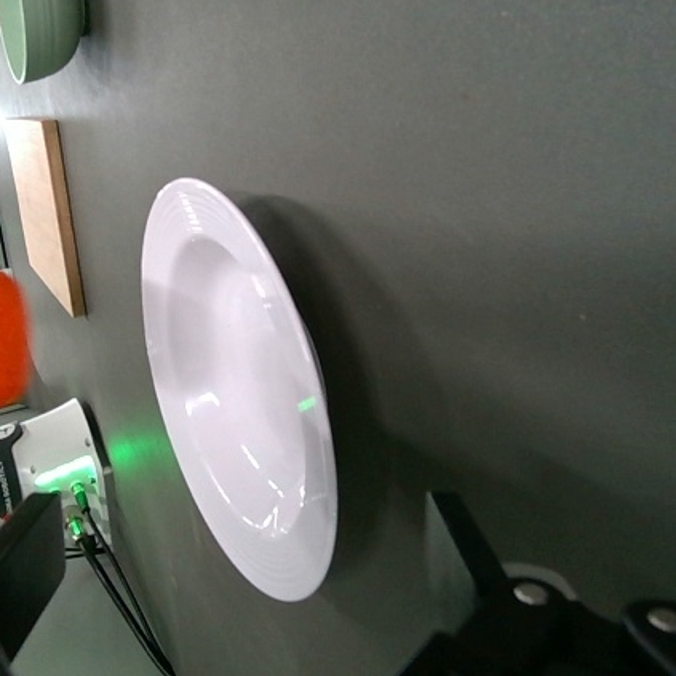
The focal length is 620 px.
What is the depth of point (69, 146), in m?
0.662
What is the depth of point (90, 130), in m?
0.576
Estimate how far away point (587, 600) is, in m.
0.184
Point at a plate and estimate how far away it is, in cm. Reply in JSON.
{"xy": [230, 352], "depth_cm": 36.6}
